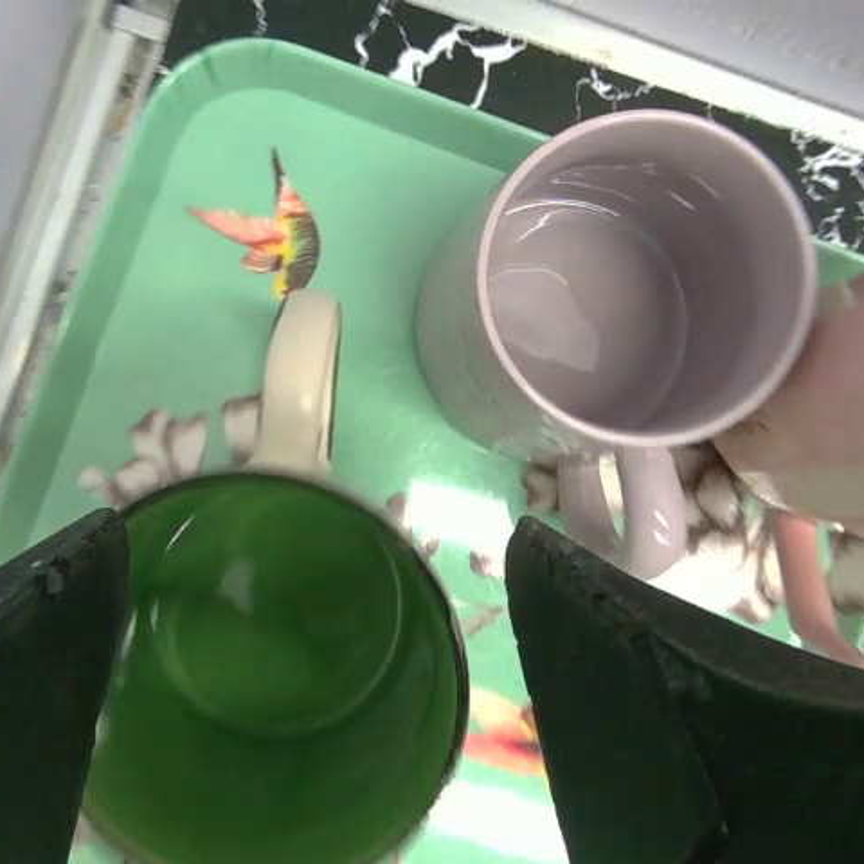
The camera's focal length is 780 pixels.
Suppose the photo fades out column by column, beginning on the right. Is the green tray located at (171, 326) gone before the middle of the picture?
no

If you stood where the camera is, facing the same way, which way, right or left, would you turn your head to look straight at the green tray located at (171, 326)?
left

